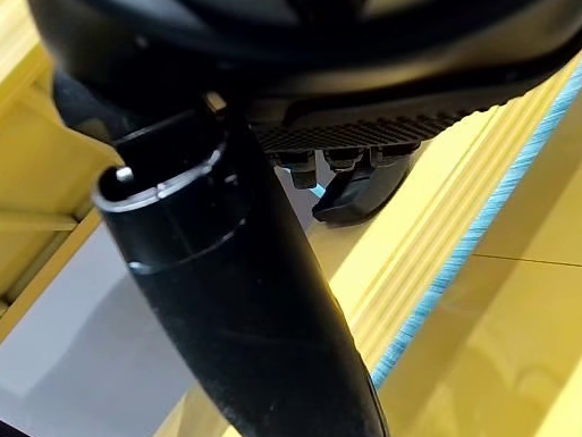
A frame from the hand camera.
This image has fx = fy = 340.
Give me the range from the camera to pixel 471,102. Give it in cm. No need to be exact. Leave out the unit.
6
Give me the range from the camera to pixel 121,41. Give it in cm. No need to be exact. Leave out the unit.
5
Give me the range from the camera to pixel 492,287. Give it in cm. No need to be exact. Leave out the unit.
72
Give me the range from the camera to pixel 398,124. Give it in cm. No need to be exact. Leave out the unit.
7
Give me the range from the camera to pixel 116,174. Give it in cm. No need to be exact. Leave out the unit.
6
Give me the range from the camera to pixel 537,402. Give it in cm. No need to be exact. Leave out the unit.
50
